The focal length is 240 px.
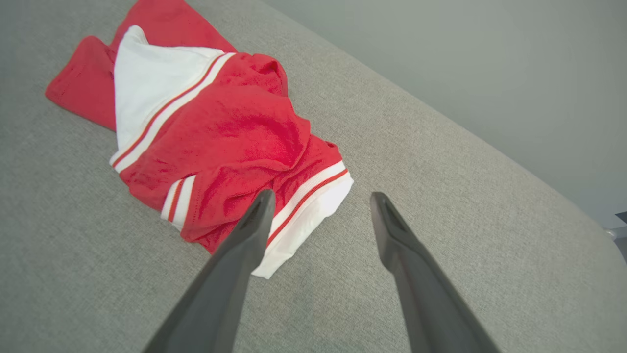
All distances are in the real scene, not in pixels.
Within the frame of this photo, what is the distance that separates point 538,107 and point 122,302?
61.3 cm

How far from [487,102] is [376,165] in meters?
0.340

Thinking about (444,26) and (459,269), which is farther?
(444,26)

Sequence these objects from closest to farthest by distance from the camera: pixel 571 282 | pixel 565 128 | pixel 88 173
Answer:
pixel 88 173 → pixel 571 282 → pixel 565 128

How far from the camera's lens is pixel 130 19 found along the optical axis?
0.243 metres

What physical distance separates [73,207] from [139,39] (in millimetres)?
164

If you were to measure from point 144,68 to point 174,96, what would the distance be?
4.3cm

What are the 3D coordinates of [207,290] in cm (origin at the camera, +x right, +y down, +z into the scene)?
(-2.8, 3.1, 6.3)

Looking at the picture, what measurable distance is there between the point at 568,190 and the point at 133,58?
72.8 cm

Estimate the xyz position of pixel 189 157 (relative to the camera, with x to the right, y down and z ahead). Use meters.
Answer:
(-0.096, -0.014, 0.187)

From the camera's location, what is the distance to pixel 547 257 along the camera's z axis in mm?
261

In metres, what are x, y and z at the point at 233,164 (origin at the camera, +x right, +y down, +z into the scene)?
(-0.061, -0.009, 0.186)

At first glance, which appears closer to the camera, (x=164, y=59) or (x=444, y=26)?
(x=164, y=59)

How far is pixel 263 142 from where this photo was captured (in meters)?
0.196

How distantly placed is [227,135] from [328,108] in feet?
0.438

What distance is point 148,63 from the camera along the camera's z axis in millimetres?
217

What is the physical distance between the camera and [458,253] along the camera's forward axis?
237 mm

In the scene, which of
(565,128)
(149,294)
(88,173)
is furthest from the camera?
(565,128)

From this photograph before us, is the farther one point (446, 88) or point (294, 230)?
point (446, 88)

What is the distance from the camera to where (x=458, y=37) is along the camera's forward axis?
39.8 cm

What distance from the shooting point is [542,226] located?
279mm

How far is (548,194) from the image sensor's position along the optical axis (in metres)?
0.312

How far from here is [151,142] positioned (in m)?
0.200
